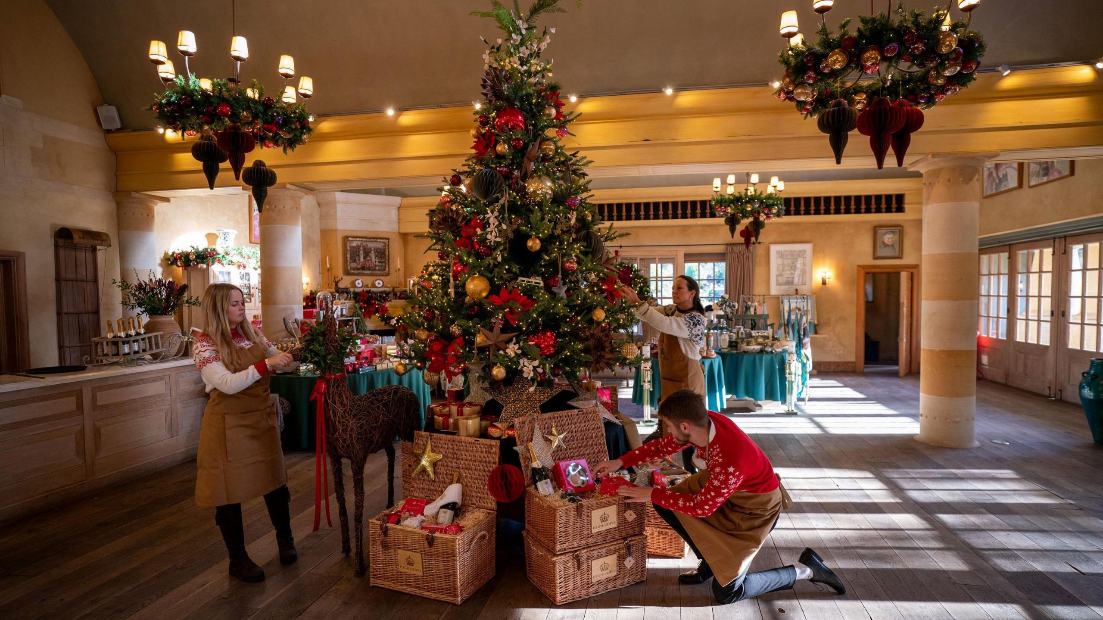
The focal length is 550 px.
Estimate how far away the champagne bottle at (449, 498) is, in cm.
281.2
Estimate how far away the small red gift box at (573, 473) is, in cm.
292.0
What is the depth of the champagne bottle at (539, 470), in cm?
287.3
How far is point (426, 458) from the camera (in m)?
3.064
